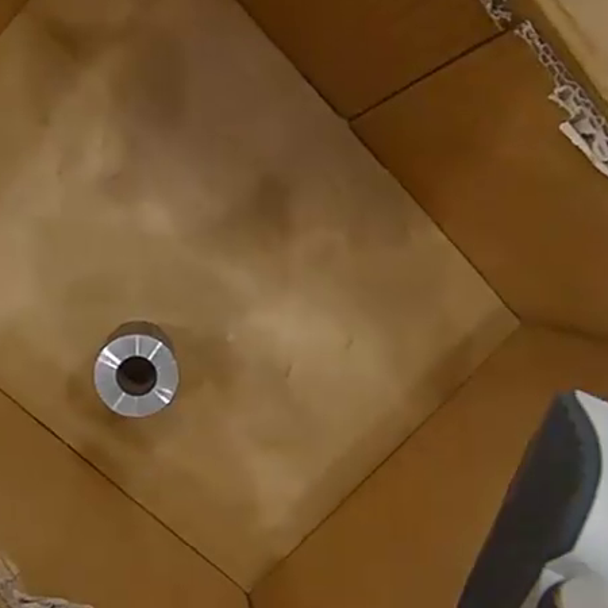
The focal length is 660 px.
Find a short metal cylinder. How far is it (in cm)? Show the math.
Location: (134, 365)
Opposite edges: (120, 326), (150, 415)
Size in the image = √((150 − 120)² + (415 − 326)²) = 94 px
Real size ≈ 4.3 cm
Depth = focal length × real size / size in the image = 660 × 4.3 / 94 = 30.2 cm
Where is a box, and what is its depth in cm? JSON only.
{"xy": [428, 43], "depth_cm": 21.3}
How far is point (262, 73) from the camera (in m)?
0.314
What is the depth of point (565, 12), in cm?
17.0
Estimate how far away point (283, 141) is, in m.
0.323
